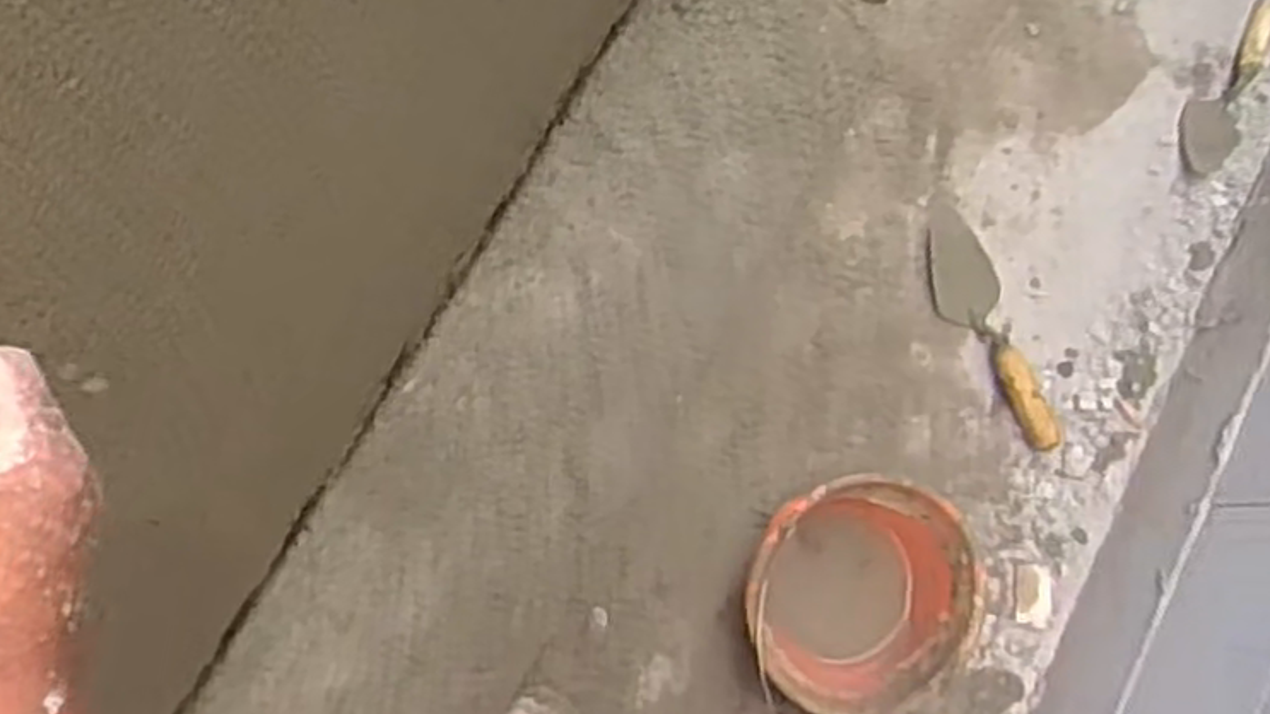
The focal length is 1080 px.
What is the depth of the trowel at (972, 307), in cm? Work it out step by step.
Endpoints: (934, 204), (1037, 451)
Physical size ≈ 33.5 cm
Size in the image = √((1037 − 934)² + (451 − 204)²) = 268 px
Distance from the camera = focal length × physical size / size in the image = 1080 × 33.5 / 268 = 135.0 cm
